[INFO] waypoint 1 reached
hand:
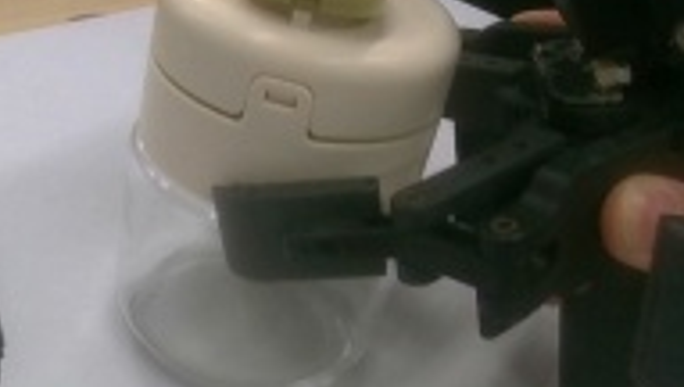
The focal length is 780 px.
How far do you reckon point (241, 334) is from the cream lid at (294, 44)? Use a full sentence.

Measured point to point, point (241, 334) and the cream lid at (294, 44) are 8.7 cm apart.

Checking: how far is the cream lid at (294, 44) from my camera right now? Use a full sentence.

The range from the camera to the cream lid at (294, 44) is 17.2 cm.

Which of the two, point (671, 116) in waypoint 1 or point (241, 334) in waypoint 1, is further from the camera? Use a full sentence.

Between point (671, 116) in waypoint 1 and point (241, 334) in waypoint 1, the object deeper in the scene is point (241, 334) in waypoint 1.

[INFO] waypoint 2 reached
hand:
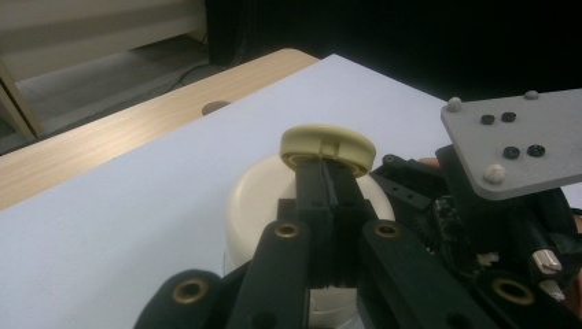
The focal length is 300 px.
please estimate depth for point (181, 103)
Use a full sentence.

Judging by eye, point (181, 103) is 41.3 cm from the camera.

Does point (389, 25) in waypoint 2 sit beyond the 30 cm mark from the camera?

yep

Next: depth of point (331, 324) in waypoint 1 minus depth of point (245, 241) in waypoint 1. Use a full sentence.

Seen from the camera, point (331, 324) in waypoint 1 lies further off than point (245, 241) in waypoint 1 by about 4.7 cm.

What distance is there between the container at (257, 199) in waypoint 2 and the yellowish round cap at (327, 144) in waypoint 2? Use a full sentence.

The distance separating the container at (257, 199) in waypoint 2 and the yellowish round cap at (327, 144) in waypoint 2 is roughly 4.4 cm.

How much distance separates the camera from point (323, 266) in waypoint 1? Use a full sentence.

The z-distance from the camera to point (323, 266) in waypoint 1 is 17.7 cm.

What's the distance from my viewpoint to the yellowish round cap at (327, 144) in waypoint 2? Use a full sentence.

The estimated depth of the yellowish round cap at (327, 144) in waypoint 2 from the camera is 10.4 cm.

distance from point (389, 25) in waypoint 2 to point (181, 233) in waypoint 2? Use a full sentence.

distance from point (389, 25) in waypoint 2 to point (181, 233) in waypoint 2 is roughly 65.6 cm

